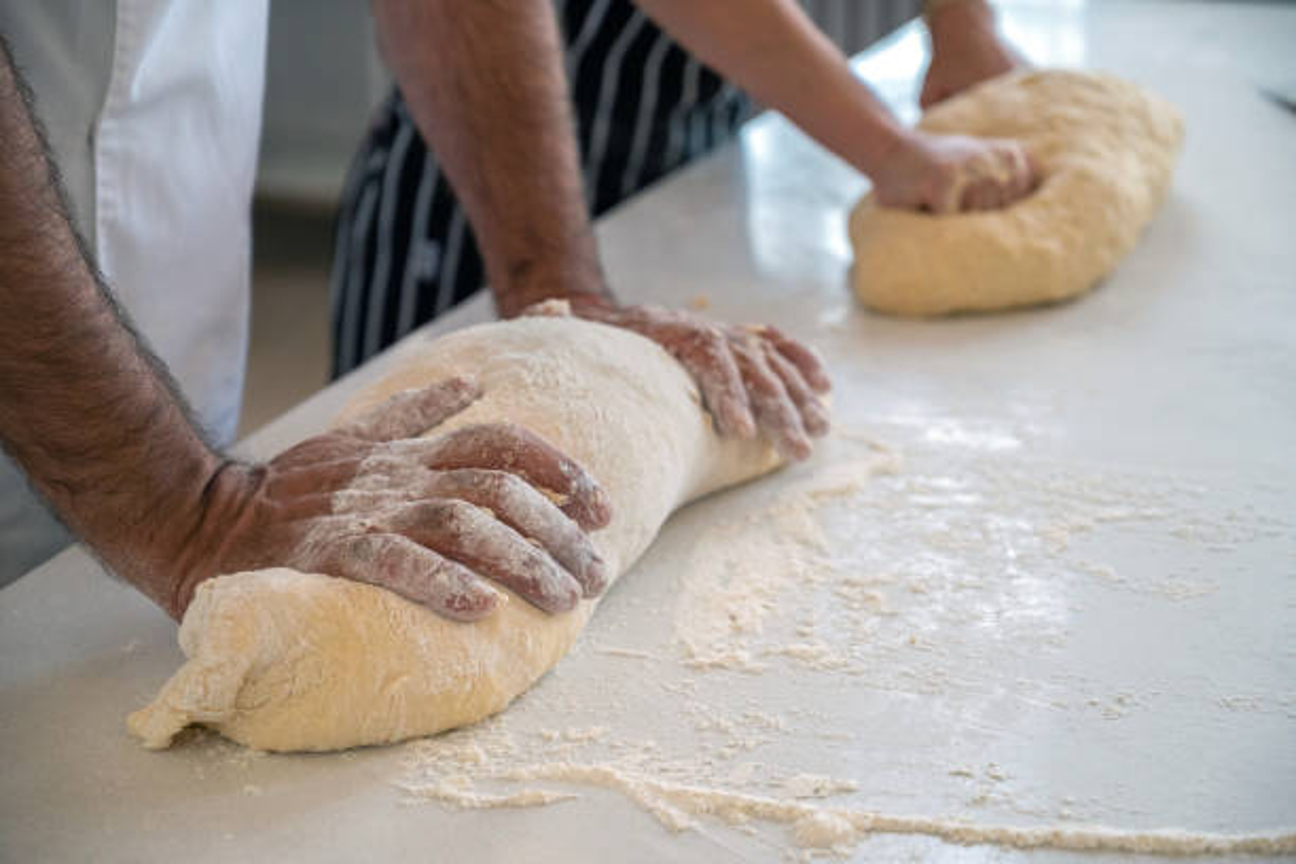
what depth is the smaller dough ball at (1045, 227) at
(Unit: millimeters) 1342
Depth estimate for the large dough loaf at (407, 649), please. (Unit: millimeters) 939
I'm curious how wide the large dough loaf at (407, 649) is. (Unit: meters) 0.151
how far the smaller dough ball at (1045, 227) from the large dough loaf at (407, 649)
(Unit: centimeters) 59.6
